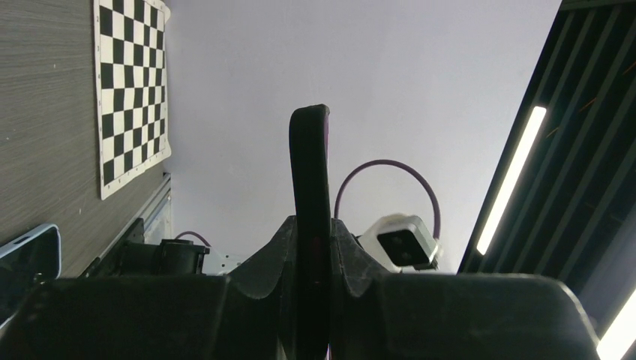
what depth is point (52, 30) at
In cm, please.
roughly 35.1cm
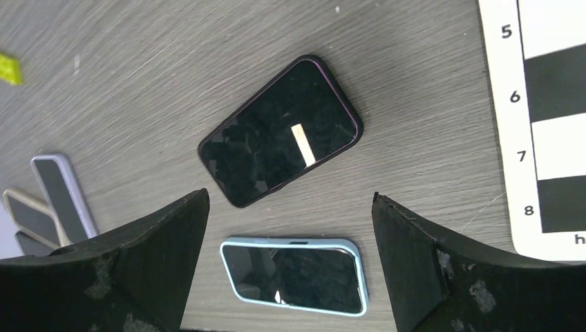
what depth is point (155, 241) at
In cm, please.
roughly 9.5cm
